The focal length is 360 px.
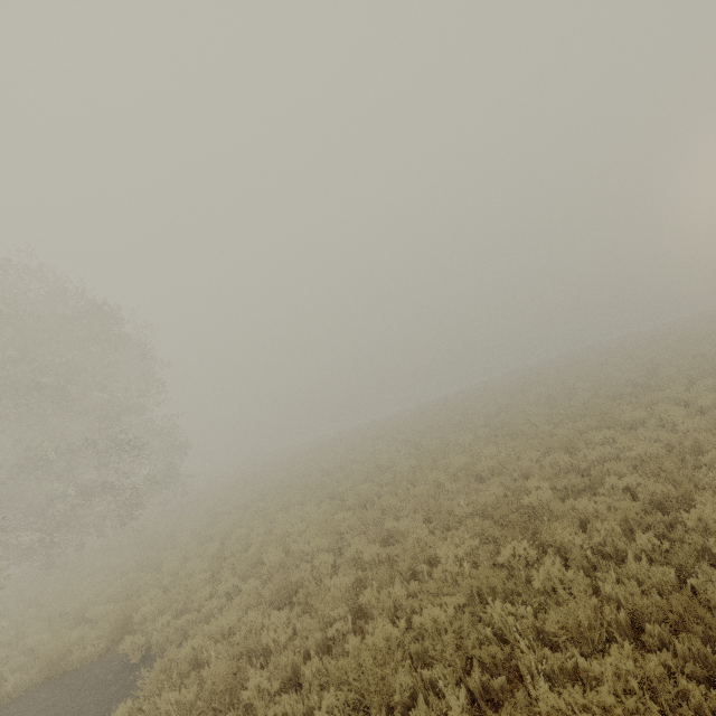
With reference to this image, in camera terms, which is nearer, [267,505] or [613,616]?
[613,616]

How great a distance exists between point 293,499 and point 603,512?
12954mm

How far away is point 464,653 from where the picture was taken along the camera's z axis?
467 centimetres

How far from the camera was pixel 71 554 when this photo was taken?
2123 cm

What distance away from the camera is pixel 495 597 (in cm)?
574

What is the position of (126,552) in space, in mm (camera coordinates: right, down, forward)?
(-11495, 9658, 17812)

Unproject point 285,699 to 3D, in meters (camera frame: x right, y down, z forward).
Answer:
(-1.02, 4.85, 5.08)

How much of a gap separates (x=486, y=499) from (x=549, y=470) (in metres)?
1.94

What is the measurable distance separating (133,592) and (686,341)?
3285 cm

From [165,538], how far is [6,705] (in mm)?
9366

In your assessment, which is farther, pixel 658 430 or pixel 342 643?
pixel 658 430

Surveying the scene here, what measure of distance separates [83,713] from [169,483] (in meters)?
22.3

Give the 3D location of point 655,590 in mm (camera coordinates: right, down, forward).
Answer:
(3964, 3098, 4777)

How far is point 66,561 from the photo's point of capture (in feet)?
62.5

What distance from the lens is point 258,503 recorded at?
17578mm

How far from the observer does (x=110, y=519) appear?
18.6m

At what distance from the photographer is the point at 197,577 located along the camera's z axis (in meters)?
10.3

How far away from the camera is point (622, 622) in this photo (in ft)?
14.7

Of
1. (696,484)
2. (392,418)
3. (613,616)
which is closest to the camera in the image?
(613,616)

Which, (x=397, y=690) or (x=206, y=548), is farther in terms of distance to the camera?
(x=206, y=548)

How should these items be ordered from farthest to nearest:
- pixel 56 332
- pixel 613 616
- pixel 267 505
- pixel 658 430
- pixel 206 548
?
1. pixel 56 332
2. pixel 267 505
3. pixel 206 548
4. pixel 658 430
5. pixel 613 616

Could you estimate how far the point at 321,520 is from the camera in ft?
38.4

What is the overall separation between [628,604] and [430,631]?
2.69 m
